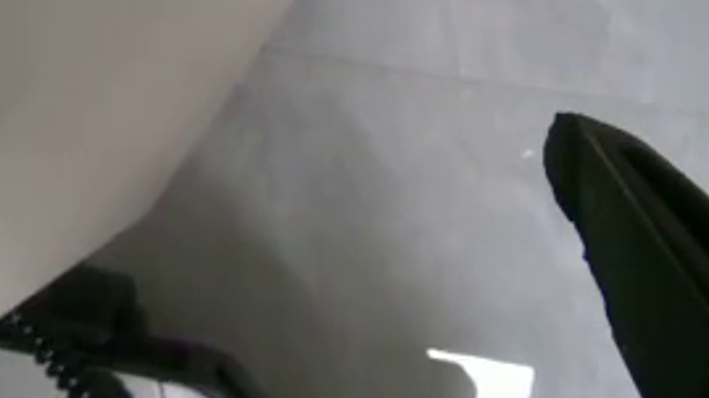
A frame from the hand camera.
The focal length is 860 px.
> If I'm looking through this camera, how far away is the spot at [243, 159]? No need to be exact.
The depth of the spot at [243, 159] is 711 millimeters.
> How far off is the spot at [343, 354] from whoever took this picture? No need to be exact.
Along the camera's viewing axis, the spot at [343, 354] is 737 millimeters out.
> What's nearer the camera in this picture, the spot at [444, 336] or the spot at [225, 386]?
Looking at the spot at [444, 336] and the spot at [225, 386], the camera sits closer to the spot at [225, 386].
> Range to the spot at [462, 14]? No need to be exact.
The camera depth at the spot at [462, 14] is 707 millimeters.
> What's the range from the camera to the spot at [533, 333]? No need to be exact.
The spot at [533, 333] is at a depth of 733 millimeters.
